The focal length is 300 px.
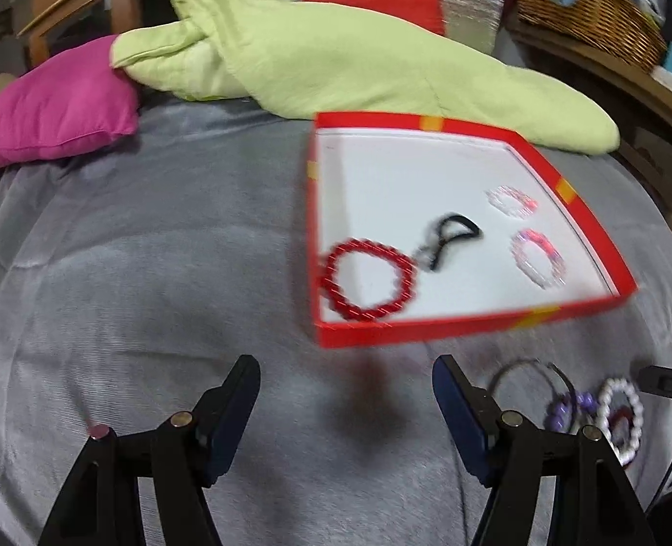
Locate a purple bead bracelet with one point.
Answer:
[568, 407]

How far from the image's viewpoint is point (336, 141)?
31.2 cm

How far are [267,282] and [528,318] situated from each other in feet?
0.564

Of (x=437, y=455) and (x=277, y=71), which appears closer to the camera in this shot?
(x=437, y=455)

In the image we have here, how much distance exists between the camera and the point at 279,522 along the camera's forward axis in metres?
0.107

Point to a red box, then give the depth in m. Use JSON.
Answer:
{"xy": [470, 323], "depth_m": 0.154}

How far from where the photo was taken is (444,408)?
9.4cm

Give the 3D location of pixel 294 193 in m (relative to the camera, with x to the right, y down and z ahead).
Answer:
(-0.037, -0.071, 0.260)

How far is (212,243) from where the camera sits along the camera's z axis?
219mm

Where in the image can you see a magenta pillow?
[51,104]

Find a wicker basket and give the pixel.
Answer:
(587, 10)

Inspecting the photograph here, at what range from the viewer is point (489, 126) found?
1.046 ft

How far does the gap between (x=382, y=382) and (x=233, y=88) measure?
38.7 cm

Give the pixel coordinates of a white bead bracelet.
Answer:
[622,419]

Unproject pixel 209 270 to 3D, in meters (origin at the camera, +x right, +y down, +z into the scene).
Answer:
(-0.091, -0.002, 0.203)

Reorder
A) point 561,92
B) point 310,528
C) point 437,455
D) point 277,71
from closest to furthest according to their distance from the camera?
1. point 310,528
2. point 437,455
3. point 277,71
4. point 561,92

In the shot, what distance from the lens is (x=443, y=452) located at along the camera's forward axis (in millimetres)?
129

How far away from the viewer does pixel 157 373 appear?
5.99 inches

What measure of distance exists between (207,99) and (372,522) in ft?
1.596

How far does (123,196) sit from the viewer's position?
276 mm

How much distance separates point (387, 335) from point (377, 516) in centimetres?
9.9

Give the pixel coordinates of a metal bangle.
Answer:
(529, 376)

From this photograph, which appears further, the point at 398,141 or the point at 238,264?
the point at 398,141
